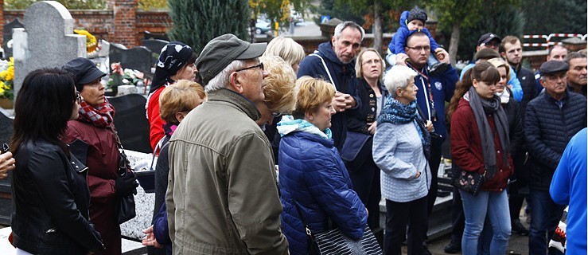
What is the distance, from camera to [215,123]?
10.7 feet

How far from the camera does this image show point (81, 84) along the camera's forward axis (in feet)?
16.0

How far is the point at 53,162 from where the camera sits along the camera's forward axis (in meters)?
3.92

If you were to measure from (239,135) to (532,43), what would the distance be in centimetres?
2596

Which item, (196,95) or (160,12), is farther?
(160,12)

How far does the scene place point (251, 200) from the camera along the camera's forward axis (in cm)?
315

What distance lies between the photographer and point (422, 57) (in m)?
6.96

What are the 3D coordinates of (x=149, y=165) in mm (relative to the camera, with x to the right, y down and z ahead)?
(-1008, 264, 5430)

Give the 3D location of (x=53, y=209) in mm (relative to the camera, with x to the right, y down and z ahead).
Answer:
(-1212, 411, 3914)

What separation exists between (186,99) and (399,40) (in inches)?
131

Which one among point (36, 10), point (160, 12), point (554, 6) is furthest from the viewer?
point (554, 6)

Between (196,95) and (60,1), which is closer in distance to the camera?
(196,95)

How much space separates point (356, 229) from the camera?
4.53 m

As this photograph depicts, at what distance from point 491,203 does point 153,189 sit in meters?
2.91

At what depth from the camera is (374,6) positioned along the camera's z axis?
73.6 ft

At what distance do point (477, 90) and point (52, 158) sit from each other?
12.4ft

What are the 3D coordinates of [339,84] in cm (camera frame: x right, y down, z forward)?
(38, -36, 647)

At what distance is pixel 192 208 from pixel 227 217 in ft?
0.53

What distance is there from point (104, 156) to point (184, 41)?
839 cm

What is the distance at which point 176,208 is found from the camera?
3.41 m

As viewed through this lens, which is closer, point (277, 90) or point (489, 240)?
point (277, 90)

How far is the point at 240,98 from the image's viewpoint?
3.38 metres

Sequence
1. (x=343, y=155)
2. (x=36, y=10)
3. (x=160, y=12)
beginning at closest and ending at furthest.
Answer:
(x=343, y=155) → (x=36, y=10) → (x=160, y=12)
